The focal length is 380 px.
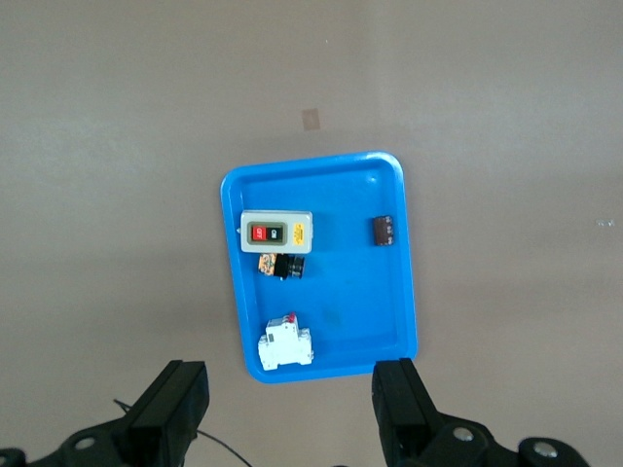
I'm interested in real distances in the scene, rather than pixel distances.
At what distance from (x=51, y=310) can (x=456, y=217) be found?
653 mm

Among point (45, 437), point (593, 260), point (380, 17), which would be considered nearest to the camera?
point (380, 17)

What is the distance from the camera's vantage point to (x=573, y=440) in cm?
62.6

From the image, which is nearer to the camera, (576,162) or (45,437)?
(576,162)

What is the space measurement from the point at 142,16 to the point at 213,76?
130 mm

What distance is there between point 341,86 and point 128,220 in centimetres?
37.8

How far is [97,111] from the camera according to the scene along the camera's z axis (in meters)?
0.553

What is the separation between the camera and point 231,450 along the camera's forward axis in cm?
62.8

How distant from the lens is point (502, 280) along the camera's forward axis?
588 mm

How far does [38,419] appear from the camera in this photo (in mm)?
621

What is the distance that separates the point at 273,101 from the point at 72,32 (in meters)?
0.303

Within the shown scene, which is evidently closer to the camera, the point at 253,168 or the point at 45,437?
the point at 253,168

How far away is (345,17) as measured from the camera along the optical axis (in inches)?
21.07

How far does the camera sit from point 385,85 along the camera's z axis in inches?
21.56

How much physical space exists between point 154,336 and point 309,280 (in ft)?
0.867

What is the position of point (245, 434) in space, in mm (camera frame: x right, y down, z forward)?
(-114, 328, 624)

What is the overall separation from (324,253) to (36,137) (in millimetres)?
465

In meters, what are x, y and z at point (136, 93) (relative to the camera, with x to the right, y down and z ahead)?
(-0.261, -0.211, 0.549)

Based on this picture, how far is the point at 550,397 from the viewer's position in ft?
2.018

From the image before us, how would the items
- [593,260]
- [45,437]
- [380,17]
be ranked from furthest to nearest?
[45,437] → [593,260] → [380,17]

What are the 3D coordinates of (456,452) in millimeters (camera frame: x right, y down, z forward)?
(42, 64, 112)

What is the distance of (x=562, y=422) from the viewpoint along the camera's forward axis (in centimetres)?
62.2
